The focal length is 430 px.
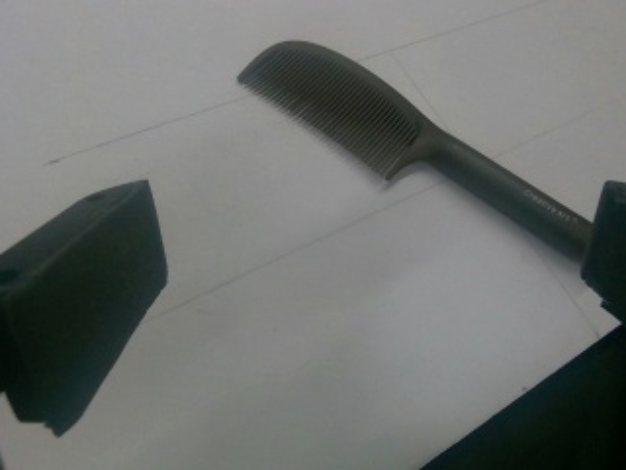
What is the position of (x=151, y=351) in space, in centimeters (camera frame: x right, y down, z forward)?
(-6.7, 4.8, 18.2)

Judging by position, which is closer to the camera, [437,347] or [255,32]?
[437,347]

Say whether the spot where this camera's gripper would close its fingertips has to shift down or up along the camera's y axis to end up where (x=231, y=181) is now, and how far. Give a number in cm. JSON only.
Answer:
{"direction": "up", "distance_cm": 2.2}

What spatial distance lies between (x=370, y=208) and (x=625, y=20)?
0.837 ft

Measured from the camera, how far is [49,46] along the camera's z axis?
0.793 ft

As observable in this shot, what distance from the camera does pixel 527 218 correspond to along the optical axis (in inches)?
8.39

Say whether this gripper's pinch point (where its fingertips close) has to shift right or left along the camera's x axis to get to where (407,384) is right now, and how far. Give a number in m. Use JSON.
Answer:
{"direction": "right", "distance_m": 0.028}

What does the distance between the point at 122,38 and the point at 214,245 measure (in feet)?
0.458

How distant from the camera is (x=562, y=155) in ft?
0.782

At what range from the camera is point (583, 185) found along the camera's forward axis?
23.2 centimetres

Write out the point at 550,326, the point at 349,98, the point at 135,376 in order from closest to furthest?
1. the point at 135,376
2. the point at 550,326
3. the point at 349,98

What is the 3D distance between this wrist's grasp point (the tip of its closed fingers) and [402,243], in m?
0.108

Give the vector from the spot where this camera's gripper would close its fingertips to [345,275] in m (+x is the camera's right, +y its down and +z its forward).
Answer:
(0.002, 0.024, 0.094)

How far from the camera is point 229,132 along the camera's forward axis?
22.8 cm

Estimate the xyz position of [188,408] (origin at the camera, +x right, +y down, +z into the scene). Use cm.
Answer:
(-4.9, 6.9, 17.4)

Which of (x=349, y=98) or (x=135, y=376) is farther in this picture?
(x=349, y=98)

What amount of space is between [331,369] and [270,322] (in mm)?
34

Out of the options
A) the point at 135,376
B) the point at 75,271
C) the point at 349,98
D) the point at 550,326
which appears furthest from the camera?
the point at 349,98

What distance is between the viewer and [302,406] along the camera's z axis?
0.581 feet

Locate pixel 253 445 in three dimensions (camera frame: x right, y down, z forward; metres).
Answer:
(-0.023, 0.083, 0.170)

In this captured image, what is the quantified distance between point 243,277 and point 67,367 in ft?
0.433

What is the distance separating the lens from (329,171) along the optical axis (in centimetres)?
22.3

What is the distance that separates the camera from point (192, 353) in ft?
0.599

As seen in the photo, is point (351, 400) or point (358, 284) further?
point (358, 284)

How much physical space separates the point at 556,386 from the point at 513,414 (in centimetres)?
2.6

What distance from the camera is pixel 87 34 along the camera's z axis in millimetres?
247

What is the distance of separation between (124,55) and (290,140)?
0.106m
